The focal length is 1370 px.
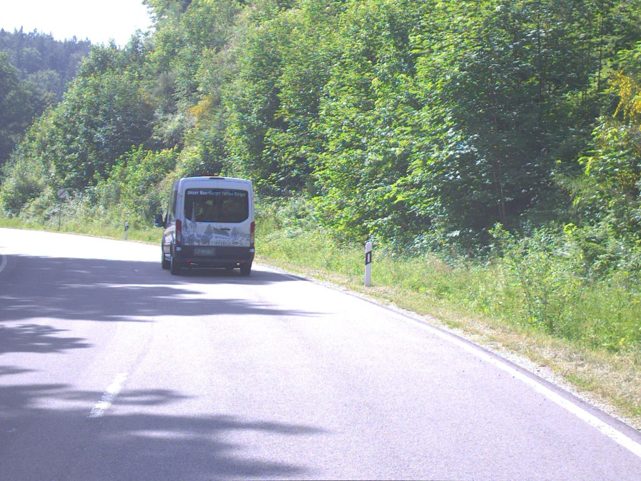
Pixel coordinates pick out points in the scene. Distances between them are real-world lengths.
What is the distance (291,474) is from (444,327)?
35.9 feet

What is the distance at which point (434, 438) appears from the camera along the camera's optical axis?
9592 millimetres

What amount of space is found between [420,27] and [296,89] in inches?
813

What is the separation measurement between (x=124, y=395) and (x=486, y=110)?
22047mm

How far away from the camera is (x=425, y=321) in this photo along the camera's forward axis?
789 inches

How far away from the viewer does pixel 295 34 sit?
67.8 m

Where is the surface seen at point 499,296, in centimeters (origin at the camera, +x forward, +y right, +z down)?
(2647, 346, 108)

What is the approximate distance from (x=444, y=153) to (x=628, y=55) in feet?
19.4

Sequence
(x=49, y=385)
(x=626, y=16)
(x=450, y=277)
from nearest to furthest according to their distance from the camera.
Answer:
(x=49, y=385) → (x=450, y=277) → (x=626, y=16)

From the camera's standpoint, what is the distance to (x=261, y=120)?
6475cm

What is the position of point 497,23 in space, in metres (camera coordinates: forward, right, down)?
(30.81, 3.98, -4.84)

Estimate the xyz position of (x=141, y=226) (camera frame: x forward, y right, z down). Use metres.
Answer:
(71.89, -9.35, -0.75)

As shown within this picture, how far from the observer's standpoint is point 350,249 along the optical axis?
4291 centimetres

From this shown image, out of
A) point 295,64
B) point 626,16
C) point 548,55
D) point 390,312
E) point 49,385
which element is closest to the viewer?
point 49,385

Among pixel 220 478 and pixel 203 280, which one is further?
pixel 203 280

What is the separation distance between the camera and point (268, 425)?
1024 centimetres

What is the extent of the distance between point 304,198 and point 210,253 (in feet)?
80.7

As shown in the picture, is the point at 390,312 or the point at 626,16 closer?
the point at 390,312

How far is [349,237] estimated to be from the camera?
156 feet

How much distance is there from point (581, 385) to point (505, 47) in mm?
19723

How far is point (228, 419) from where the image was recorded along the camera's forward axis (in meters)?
10.4

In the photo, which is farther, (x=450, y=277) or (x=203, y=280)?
(x=203, y=280)

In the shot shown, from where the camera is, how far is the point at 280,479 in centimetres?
800
